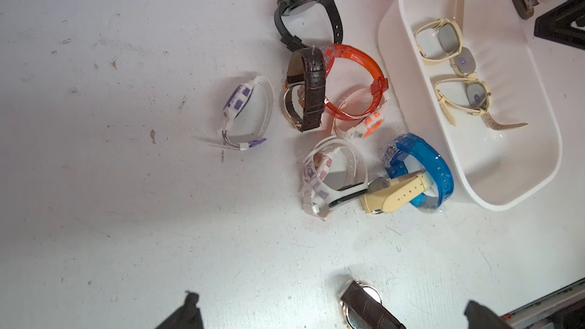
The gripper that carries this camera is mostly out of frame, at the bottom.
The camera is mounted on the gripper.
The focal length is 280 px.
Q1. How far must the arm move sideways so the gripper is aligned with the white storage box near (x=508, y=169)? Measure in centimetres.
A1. 23.3 right

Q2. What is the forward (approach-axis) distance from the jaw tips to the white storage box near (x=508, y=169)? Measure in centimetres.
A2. 25.9

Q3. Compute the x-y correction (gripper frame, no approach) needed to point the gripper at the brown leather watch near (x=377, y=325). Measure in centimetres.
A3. 3.8 right, then 12.0 down

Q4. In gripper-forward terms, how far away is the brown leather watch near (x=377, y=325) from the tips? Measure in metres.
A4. 0.082

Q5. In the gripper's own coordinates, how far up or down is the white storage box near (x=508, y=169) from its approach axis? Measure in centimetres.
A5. 8.1 down

